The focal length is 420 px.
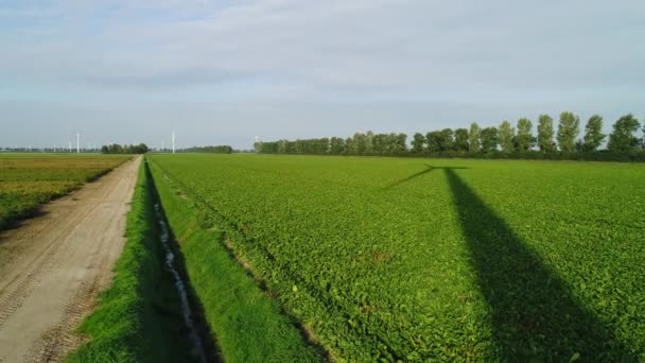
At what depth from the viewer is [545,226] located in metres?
16.8

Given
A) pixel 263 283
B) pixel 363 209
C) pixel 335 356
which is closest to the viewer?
pixel 335 356

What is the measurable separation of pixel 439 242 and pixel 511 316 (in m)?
6.17

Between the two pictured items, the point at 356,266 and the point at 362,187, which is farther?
the point at 362,187

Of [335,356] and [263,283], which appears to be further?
[263,283]

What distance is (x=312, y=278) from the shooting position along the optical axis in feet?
33.2

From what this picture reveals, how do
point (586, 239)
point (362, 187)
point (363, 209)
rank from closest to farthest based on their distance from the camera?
1. point (586, 239)
2. point (363, 209)
3. point (362, 187)

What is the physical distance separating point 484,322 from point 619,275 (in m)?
5.04

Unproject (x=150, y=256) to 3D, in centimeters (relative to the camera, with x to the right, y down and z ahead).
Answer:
(-544, 236, 1312)

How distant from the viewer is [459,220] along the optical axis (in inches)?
723

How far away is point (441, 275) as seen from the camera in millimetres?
10266

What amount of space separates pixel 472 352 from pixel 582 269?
597 centimetres

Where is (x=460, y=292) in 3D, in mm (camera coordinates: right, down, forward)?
(3026, 2423, 9094)

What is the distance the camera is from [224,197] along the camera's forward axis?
26.9 meters

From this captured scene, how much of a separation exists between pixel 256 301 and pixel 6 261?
879 centimetres

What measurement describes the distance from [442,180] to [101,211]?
30862 mm

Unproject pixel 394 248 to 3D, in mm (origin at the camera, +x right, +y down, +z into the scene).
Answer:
(2239, 2106, 13008)

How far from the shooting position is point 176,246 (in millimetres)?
16641

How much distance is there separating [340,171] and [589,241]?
46756 millimetres

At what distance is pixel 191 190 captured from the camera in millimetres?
31844

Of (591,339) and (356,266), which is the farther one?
(356,266)

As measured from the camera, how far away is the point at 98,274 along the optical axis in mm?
11328

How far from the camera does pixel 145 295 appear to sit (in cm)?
998
